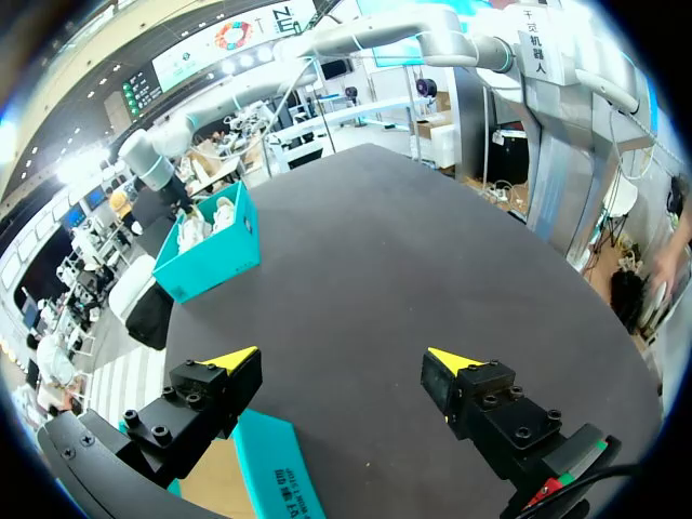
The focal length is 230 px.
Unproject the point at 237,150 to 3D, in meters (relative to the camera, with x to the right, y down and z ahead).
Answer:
(-1.733, -1.868, 3.113)

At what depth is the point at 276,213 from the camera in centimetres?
76.5

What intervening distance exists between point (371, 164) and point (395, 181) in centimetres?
20.0

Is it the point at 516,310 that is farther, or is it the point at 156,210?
the point at 156,210

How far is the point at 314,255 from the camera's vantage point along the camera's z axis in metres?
0.550

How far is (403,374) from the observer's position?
0.307m

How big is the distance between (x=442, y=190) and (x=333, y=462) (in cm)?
70.6

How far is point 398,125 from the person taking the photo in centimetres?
380.9

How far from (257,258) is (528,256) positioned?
0.660 metres

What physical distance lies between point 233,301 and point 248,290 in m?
0.048

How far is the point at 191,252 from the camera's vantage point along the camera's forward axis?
0.480 metres

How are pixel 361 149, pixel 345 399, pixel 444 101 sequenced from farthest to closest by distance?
pixel 444 101, pixel 361 149, pixel 345 399

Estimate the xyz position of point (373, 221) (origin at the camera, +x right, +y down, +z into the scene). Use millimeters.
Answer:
(79, -116, 590)

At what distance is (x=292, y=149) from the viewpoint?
3120 mm

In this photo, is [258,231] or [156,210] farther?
[156,210]

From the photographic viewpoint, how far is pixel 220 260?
528 mm

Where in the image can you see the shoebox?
(211,254)

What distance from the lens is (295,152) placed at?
3.105m
